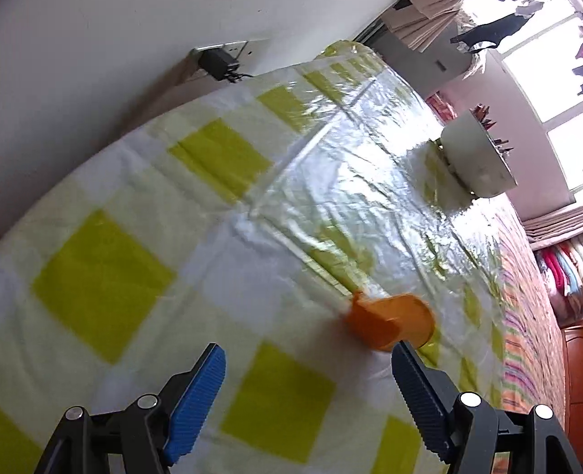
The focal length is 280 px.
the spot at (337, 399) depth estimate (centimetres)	14
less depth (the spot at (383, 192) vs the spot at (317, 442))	spot at (317, 442)
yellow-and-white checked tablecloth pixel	(105, 277)
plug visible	yes
